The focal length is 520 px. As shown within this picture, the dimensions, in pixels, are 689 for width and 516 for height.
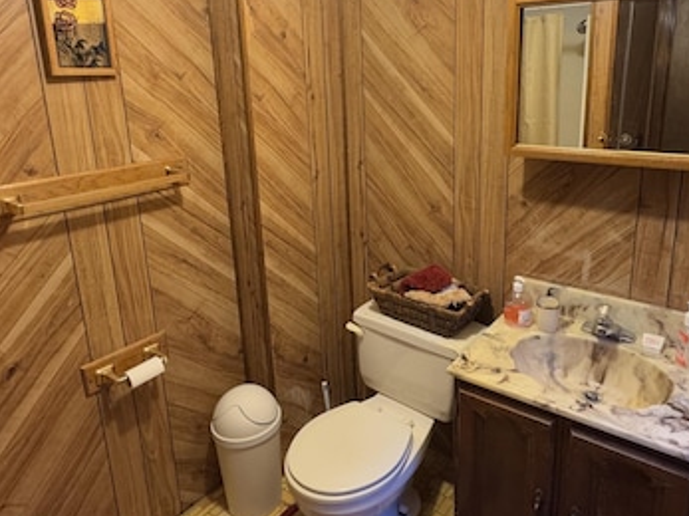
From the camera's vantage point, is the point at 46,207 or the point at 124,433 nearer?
the point at 46,207

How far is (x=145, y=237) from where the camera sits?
1.82m

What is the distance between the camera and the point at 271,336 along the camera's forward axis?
2121 millimetres

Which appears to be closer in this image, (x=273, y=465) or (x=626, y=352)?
(x=626, y=352)

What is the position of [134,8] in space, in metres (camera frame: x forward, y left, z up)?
(1.61, 0.64, 0.78)

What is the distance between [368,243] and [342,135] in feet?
1.57

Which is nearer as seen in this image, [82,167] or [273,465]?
[82,167]

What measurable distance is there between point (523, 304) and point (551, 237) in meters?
0.25

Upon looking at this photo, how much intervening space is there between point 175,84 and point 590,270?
151 cm

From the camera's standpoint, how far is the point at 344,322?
2.43 meters

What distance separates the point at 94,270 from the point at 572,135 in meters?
1.52

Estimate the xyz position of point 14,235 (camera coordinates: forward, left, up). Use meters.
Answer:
(1.53, 0.88, 0.08)

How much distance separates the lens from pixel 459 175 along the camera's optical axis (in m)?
1.88

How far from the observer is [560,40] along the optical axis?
1.43 meters

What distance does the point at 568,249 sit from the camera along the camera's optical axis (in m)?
1.69

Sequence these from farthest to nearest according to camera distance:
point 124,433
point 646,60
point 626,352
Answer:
1. point 124,433
2. point 626,352
3. point 646,60

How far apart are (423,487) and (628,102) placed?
5.55 feet

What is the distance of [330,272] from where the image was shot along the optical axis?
228 centimetres

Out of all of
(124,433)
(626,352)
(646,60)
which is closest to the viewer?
(646,60)

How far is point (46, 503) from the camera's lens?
1785 mm

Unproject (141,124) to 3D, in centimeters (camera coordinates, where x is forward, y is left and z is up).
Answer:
(171, 64, 44)

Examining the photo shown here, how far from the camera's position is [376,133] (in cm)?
206

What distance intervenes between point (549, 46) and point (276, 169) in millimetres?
1036
